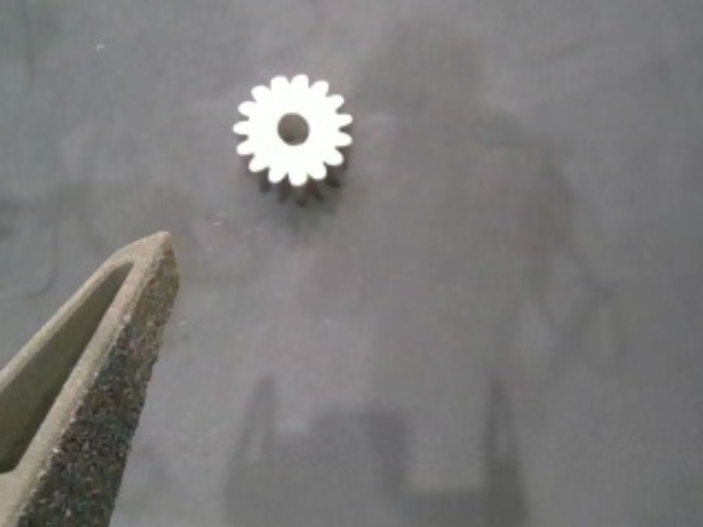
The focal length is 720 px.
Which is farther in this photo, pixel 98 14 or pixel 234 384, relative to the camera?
pixel 98 14

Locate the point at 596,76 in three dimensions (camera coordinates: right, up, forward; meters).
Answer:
(0.125, 0.096, 0.363)

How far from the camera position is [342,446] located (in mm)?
326

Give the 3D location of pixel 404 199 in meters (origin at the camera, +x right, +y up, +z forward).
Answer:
(0.026, 0.031, 0.349)

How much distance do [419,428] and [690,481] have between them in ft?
0.429

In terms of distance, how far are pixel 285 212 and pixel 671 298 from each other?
19.2 centimetres

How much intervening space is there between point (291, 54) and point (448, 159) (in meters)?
0.094

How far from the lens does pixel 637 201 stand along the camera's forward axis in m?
0.351

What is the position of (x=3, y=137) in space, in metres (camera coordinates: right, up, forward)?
(-0.165, 0.060, 0.350)

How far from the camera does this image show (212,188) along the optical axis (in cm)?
34.7

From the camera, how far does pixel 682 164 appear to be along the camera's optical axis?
355 millimetres

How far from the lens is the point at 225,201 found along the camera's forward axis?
346 mm

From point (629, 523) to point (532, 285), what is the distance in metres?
0.119

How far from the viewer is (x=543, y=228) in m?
0.347

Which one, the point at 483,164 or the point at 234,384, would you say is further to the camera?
the point at 483,164

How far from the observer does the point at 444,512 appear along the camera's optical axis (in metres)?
0.321

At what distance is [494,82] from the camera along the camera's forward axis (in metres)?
0.361

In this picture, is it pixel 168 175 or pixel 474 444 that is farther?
pixel 168 175

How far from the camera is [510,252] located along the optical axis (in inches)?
13.57

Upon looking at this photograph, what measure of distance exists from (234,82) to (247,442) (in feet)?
0.569

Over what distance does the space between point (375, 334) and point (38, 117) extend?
19.2 cm
